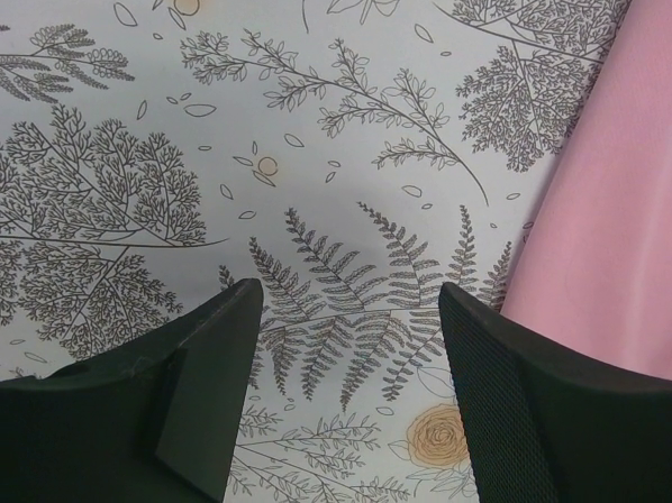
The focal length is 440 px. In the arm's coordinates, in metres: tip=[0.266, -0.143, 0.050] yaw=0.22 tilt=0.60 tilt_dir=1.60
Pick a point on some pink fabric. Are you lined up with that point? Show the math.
Pink fabric: at (615, 279)
Where the gripper would land if lowered vertically: (336, 254)
Gap right in the picture ≈ 0.125 m
Gap up in the picture ≈ -0.014 m
Picture right, in the arm's axes = (cos(yaw), sin(yaw)) = (cos(0.22), sin(0.22)) = (0.976, 0.218)
Picture up, in the arm's axes = (-sin(yaw), cos(yaw)) = (-0.218, 0.976)
Move = gap right * picture right + gap up * picture up = 0.125 * (0.976, 0.218) + (-0.014) * (-0.218, 0.976) = (0.125, 0.014) m
Target = tip + move = (0.266, -0.143) + (0.125, 0.014) = (0.391, -0.129) m
Distance to move = sqrt(0.125^2 + 0.014^2) = 0.126 m
Lined up (within 0.02 m)? 0.126 >= 0.02, so no
